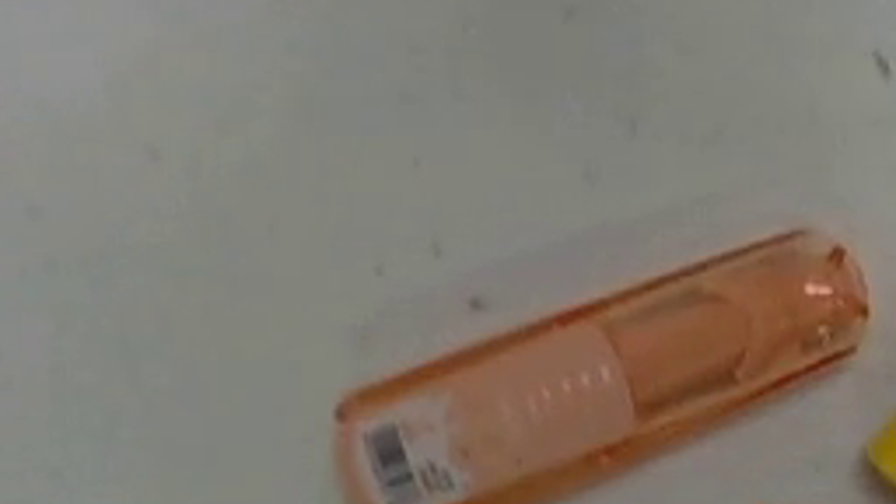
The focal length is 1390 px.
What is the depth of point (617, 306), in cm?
20.9
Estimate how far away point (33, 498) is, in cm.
24.5
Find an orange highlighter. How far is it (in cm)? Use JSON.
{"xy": [512, 421], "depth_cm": 21.0}
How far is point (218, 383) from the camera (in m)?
0.23
